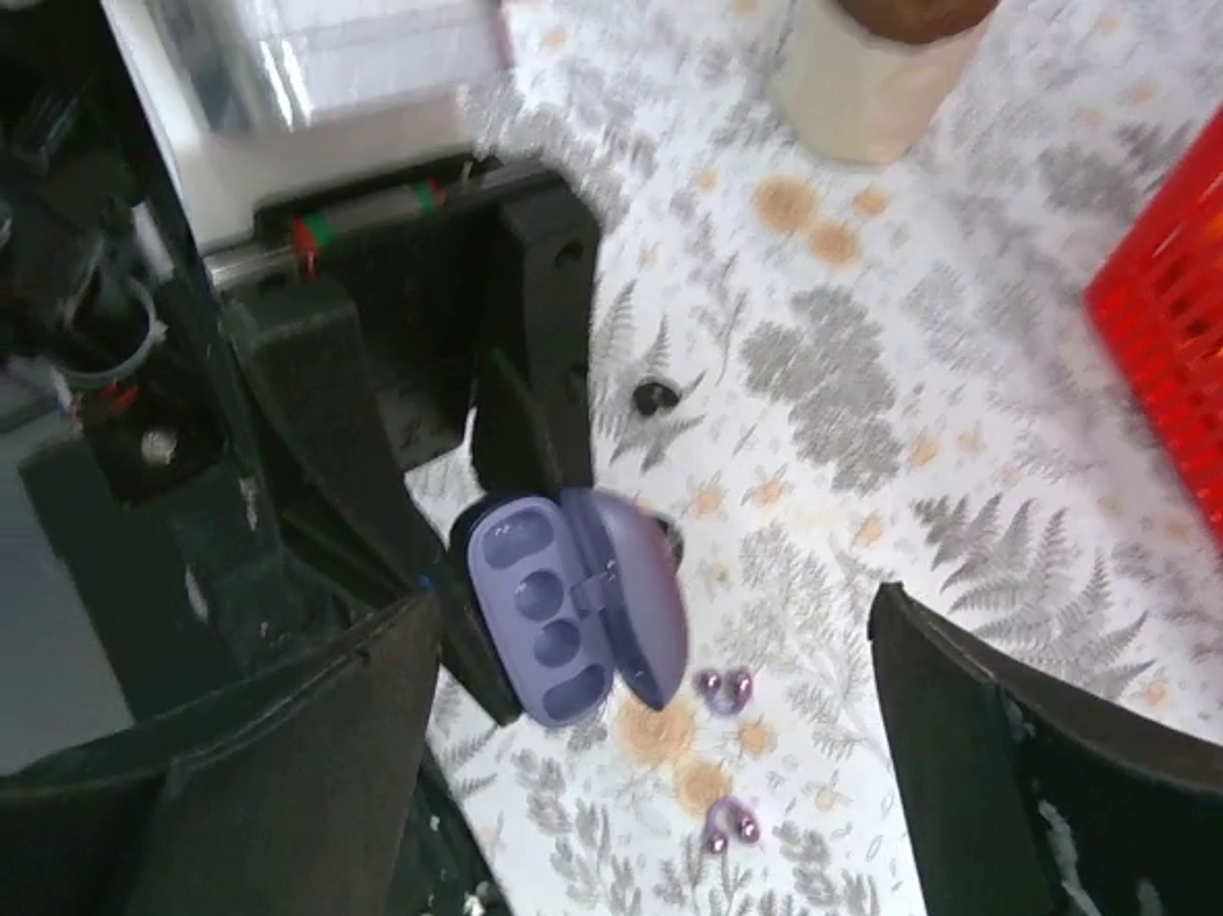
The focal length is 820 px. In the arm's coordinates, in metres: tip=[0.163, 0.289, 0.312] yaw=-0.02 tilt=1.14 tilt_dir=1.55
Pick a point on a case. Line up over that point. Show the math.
Case: pixel (573, 581)
Going straight down, the gripper lands at: (656, 639)
Offset right in the picture: about -0.021 m
Offset up in the picture: about 0.015 m
Picture right, in the arm's axes = (cos(yaw), sin(yaw)) = (cos(-0.02), sin(-0.02)) = (1.000, -0.020)
Picture up, in the arm's axes = (-sin(yaw), cos(yaw)) = (0.020, 1.000)
Move = offset right * picture right + offset up * picture up = -0.021 * (1.000, -0.020) + 0.015 * (0.020, 1.000) = (-0.021, 0.015) m
New position = tip + move = (0.163, 0.289) + (-0.021, 0.015) = (0.142, 0.304) m
Length of the move = sqrt((-0.021)^2 + 0.015^2) = 0.026 m
Lined up to begin with (within 0.02 m)? 0.026 >= 0.02, so no
